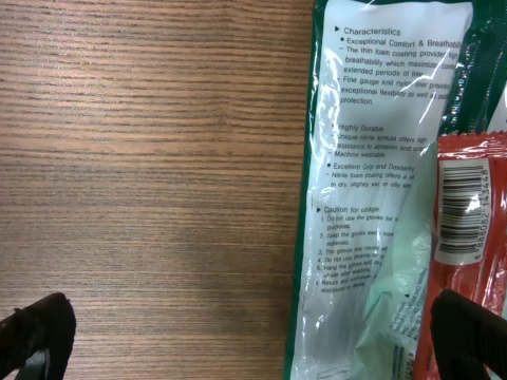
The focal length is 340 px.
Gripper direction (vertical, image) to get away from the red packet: down.
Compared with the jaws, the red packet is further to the right in the image.
